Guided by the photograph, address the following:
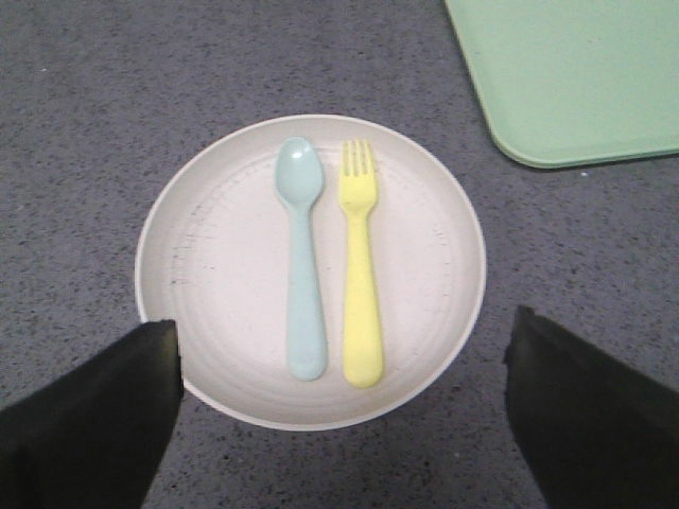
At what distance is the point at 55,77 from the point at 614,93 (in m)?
0.42

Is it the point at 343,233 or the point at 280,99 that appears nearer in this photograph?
the point at 343,233

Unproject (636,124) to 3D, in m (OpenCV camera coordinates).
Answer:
(0.202, -0.073, 0.359)

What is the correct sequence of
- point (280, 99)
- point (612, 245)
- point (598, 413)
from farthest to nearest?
1. point (280, 99)
2. point (612, 245)
3. point (598, 413)

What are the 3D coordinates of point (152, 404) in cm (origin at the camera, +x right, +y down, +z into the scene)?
(-3.3, 3.1, 9.3)

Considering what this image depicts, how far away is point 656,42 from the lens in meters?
0.39

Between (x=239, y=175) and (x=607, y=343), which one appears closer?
(x=607, y=343)

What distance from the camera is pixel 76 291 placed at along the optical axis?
1.058ft

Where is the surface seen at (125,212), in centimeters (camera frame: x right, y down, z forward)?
(-14.4, -1.2, 35.0)

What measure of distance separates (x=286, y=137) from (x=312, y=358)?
0.15m

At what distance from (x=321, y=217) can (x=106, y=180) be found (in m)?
0.15

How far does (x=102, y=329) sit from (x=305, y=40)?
26.4 cm

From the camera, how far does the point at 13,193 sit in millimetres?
360

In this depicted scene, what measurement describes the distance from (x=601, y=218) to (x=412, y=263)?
122 millimetres

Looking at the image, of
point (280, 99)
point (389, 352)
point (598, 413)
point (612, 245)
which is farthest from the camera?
point (280, 99)

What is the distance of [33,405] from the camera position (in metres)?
0.07

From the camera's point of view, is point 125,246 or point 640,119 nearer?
point 125,246

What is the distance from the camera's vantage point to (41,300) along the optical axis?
0.32m

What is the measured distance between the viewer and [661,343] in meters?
0.29

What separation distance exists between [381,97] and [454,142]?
2.64 inches

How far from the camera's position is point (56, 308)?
0.32 meters

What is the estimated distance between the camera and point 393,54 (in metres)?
0.41

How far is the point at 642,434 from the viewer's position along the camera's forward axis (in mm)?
70
